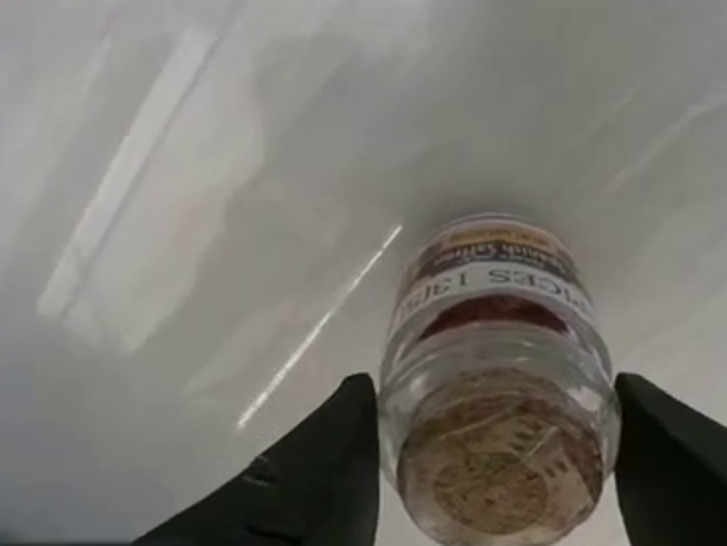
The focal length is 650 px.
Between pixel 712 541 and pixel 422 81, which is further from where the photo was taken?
pixel 422 81

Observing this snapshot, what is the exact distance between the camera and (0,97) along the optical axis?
0.145 meters

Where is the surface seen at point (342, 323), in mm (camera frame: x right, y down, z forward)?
(-4, 12, 154)

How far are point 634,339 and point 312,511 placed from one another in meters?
0.104

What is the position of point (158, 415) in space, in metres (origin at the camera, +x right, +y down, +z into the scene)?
(-0.052, 0.037, 0.174)

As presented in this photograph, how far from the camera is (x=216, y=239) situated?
150mm

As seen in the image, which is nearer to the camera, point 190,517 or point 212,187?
point 190,517

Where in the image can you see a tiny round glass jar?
(496,353)

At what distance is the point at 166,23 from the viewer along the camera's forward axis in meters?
0.133

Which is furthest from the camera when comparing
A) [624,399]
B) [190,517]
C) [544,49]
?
[544,49]

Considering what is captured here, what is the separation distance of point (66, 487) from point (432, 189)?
0.135 m

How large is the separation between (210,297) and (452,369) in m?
0.084

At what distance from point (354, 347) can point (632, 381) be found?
0.074 metres

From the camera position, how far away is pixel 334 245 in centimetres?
14.6

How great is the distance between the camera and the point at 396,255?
0.145 m

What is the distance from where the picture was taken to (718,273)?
13.4 cm

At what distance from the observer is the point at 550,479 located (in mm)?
82

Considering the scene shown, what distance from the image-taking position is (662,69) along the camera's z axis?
0.119 metres
